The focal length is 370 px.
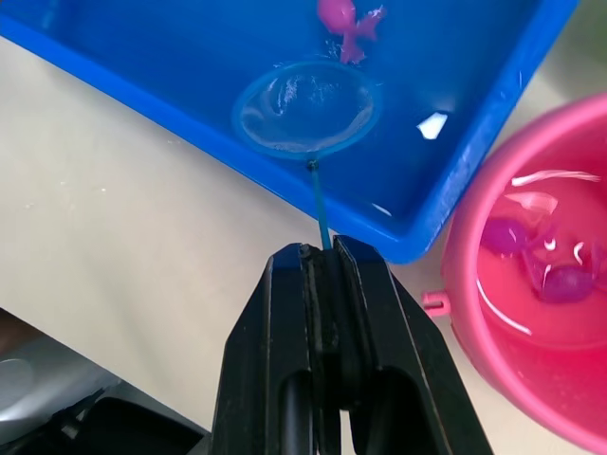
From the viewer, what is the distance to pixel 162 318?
257 millimetres

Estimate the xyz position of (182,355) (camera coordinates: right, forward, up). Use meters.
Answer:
(-0.083, 0.253, -0.090)

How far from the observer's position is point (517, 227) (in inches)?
7.18

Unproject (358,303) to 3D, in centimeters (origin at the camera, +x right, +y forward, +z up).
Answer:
(1.0, 6.7, -1.4)

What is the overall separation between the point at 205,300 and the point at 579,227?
0.716ft

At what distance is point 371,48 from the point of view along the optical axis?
196mm

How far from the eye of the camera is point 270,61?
8.35 inches

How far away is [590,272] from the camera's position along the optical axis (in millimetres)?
178

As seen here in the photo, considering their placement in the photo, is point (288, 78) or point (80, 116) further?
point (80, 116)

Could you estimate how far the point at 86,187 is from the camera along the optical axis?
0.890ft

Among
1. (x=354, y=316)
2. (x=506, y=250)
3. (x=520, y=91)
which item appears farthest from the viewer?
(x=506, y=250)

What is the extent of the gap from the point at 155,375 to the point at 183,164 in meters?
0.15

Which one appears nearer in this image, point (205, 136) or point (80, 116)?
point (205, 136)

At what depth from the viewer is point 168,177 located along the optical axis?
25.4 centimetres

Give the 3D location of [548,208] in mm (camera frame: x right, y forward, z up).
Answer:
(120, 180, 8)

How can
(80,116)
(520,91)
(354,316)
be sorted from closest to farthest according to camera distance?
(354,316), (520,91), (80,116)

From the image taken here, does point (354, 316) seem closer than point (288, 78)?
Yes

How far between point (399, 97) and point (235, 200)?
0.12 meters

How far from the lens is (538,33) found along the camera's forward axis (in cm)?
13.2

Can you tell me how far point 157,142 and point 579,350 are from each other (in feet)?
0.90

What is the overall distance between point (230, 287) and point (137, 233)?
0.260ft

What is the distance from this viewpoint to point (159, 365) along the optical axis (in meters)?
0.26

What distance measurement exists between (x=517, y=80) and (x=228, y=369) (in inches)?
5.64
